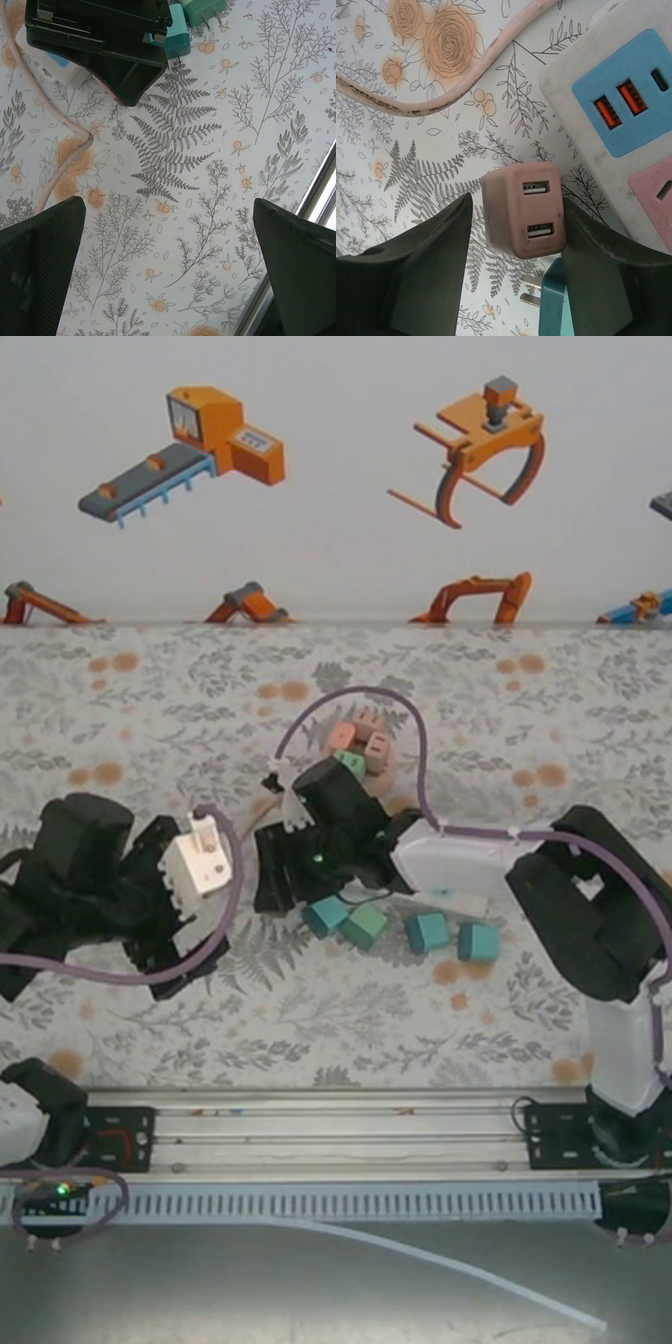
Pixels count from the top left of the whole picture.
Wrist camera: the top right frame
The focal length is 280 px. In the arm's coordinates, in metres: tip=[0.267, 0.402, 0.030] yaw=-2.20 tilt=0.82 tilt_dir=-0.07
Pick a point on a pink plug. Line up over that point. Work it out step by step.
Pink plug: pixel (524, 210)
Where the gripper would land: (514, 202)
Gap right in the image ≈ 0.021 m
Gap up in the image ≈ 0.008 m (as if seen from straight overhead; perspective puts the point's pixel below the landing spot)
Image right, in the arm's axes = (cos(yaw), sin(yaw)) = (cos(-2.20), sin(-2.20)) = (-0.589, -0.808)
Image up, in the arm's axes = (-sin(yaw), cos(yaw)) = (0.808, -0.589)
Move = gap right × image right + gap up × image up = 0.021 × (-0.589, -0.808) + 0.008 × (0.808, -0.589) = (-0.006, -0.022) m
Target = tip + move = (0.267, 0.402) + (-0.006, -0.022) = (0.261, 0.380) m
Length of the move = √((-0.006)² + (-0.022)²) = 0.023 m
Lined up before the move (within 0.02 m)? 0.023 ≥ 0.02, so no
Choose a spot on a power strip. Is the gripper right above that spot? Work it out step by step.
Power strip: pixel (628, 105)
Where the gripper would land: (514, 202)
Gap right in the image ≈ 0.057 m
Gap up in the image ≈ 0.051 m
Image right, in the arm's axes = (cos(yaw), sin(yaw)) = (cos(-2.20), sin(-2.20)) = (-0.589, -0.808)
Image up, in the arm's axes = (-sin(yaw), cos(yaw)) = (0.808, -0.589)
Move = gap right × image right + gap up × image up = 0.057 × (-0.589, -0.808) + 0.051 × (0.808, -0.589) = (0.008, -0.076) m
Target = tip + move = (0.267, 0.402) + (0.008, -0.076) = (0.275, 0.326) m
Length of the move = √(0.008² + (-0.076)²) = 0.076 m
Lined up (within 0.02 m)? 0.076 ≥ 0.02, so no
